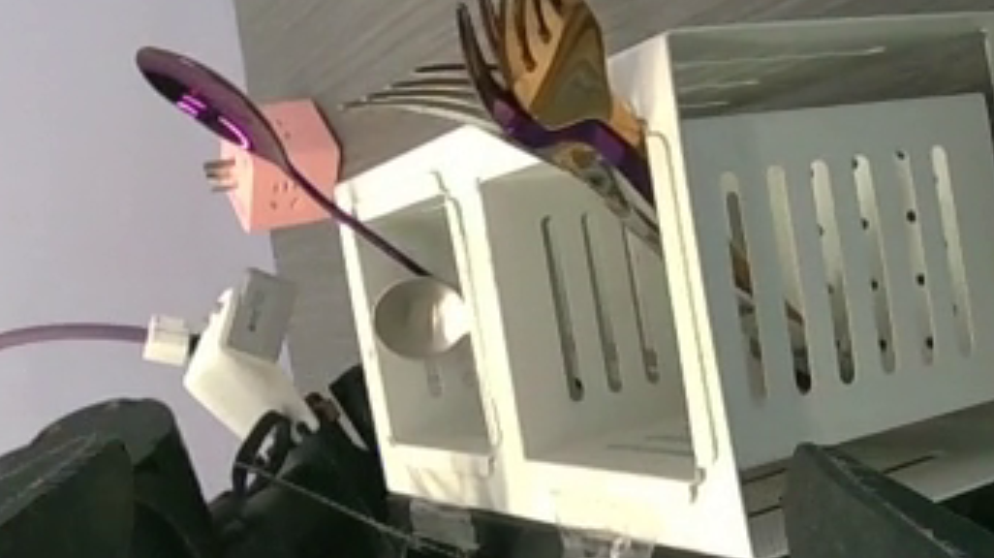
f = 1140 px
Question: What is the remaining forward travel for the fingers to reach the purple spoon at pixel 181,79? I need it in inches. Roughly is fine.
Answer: 8 inches

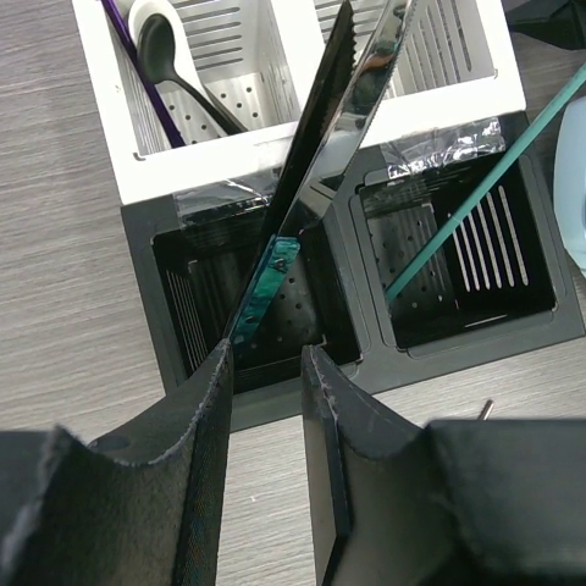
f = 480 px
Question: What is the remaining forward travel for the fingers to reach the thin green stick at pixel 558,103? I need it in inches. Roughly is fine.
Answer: 4 inches

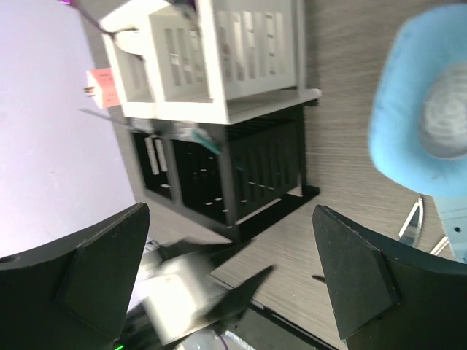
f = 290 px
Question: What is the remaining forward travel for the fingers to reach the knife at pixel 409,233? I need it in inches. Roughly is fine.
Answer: 2 inches

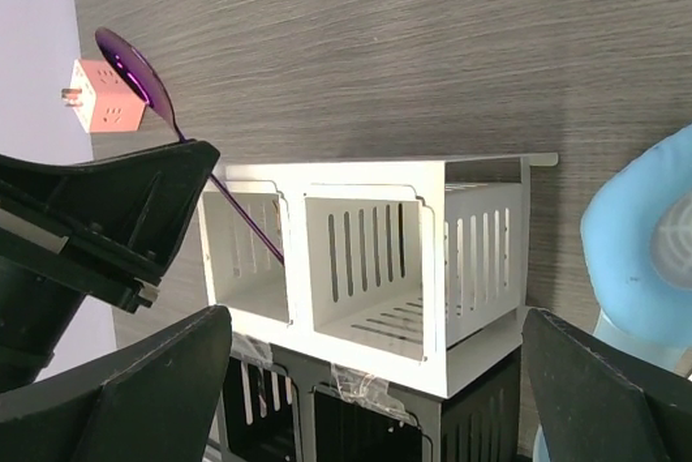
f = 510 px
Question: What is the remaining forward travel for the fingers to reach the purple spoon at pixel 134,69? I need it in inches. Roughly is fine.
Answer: 6 inches

